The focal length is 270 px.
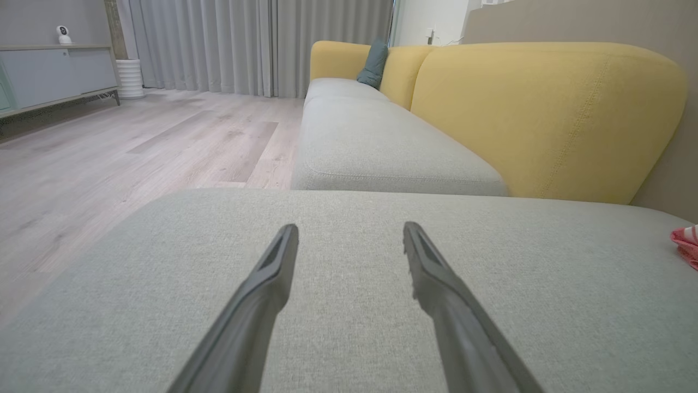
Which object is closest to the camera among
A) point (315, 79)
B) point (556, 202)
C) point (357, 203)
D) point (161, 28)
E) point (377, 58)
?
point (357, 203)

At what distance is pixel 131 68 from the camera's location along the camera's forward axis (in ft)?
8.241

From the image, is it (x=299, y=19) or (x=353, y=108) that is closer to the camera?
(x=353, y=108)

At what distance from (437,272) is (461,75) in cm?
118.8

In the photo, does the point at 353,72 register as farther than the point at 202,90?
No

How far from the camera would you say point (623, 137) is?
576mm

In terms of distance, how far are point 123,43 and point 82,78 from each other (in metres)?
0.870

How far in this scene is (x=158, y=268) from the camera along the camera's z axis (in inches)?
10.70

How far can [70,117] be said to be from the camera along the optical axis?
6.361 feet

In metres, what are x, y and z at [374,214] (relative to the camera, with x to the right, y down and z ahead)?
(0.038, 0.009, 0.390)

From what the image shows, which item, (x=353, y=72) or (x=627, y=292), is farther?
(x=353, y=72)

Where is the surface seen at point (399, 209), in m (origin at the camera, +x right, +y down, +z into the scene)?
(0.078, 0.001, 0.414)

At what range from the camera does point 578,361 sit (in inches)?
8.41

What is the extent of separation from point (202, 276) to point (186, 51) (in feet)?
12.979

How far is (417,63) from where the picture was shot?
1.564 meters

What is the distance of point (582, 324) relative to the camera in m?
0.243

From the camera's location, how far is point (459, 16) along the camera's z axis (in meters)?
1.688

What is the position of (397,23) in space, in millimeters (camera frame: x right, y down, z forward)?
(545, -2086, 2956)

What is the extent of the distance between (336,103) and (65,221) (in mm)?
1137

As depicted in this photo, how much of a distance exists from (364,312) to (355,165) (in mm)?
452

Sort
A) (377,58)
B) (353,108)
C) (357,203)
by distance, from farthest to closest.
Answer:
(377,58)
(353,108)
(357,203)

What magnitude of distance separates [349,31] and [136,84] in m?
2.439

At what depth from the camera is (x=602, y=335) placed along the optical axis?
9.23 inches
